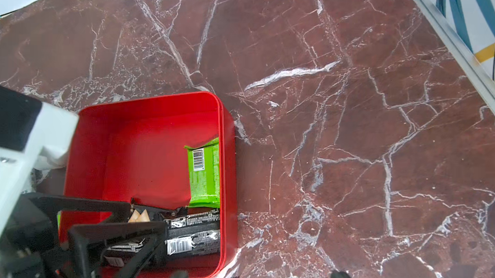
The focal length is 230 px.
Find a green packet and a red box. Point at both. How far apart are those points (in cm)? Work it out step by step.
Green packet: at (202, 156), depth ≈ 29.2 cm
Red box: at (128, 154), depth ≈ 32.6 cm
Gap in the image plane ≈ 11.1 cm
Depth gap = 32.6 - 29.2 = 3.4 cm
Straight-line distance = √(gap in the image plane² + depth gap²) = √(11.1² + 3.4²) = 11.6 cm
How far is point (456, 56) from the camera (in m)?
0.29
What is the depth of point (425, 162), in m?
0.27
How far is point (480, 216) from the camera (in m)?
0.25
